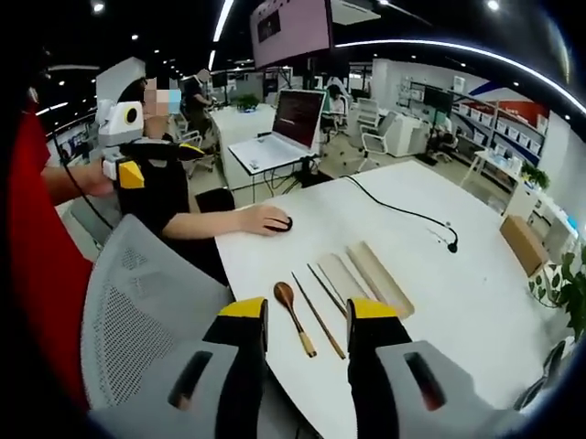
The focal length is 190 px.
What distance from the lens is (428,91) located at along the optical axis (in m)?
2.755

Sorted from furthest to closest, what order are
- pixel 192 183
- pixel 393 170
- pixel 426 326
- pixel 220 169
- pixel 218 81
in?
pixel 218 81
pixel 220 169
pixel 192 183
pixel 393 170
pixel 426 326

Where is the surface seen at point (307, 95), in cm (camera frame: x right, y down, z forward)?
(1.7, -47.5, 67.2)

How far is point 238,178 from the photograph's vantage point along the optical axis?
7.553 feet

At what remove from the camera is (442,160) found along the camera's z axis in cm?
350.6

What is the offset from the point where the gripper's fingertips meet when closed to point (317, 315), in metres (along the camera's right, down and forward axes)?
(0.018, 0.152, 0.227)

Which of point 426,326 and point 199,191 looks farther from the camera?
point 199,191

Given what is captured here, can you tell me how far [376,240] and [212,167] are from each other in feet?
9.702

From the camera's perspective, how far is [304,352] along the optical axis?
291 mm

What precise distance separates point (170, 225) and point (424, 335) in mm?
713

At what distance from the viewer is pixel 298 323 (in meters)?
0.338

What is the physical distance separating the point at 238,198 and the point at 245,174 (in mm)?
334

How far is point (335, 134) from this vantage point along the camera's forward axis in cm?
398.8

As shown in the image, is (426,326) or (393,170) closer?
(426,326)

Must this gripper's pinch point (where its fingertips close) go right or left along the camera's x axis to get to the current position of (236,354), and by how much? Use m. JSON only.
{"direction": "left", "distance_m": 0.036}

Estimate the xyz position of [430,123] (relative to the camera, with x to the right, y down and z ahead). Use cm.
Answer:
(281.6, -201.3, 323.7)

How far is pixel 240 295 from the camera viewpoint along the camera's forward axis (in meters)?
0.387

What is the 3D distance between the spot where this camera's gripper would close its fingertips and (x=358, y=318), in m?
0.049

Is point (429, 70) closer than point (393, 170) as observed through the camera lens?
No

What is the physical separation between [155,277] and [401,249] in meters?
0.584

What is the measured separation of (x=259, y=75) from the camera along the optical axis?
11.742ft

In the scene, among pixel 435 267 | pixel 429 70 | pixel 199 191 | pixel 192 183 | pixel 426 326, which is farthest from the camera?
pixel 429 70

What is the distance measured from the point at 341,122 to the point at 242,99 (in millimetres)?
1667

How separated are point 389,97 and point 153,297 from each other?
231.50 inches

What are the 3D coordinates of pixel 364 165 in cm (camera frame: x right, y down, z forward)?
(92.6, -73.6, 273.4)

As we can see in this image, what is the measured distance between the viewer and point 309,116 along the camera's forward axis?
0.685 metres

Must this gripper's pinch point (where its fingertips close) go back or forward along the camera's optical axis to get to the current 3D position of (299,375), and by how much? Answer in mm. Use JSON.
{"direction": "forward", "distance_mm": 126}
